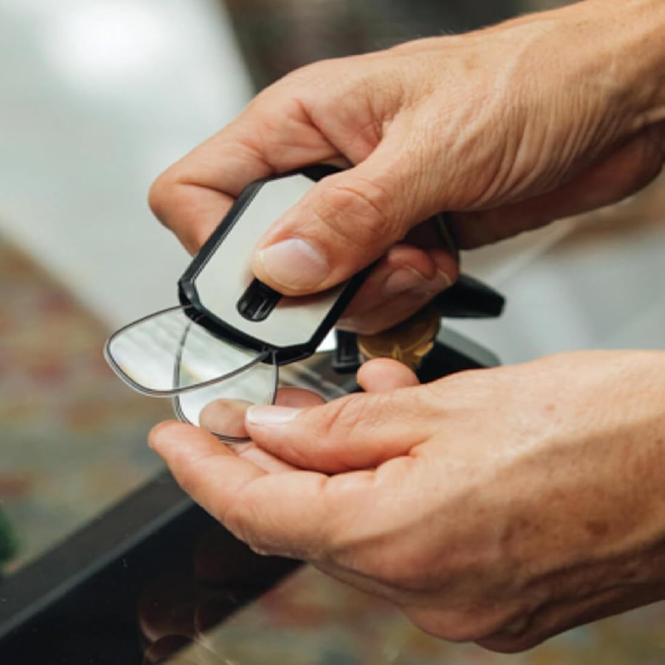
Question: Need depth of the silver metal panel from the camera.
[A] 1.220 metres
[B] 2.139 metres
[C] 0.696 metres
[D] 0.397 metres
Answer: [D] 0.397 metres

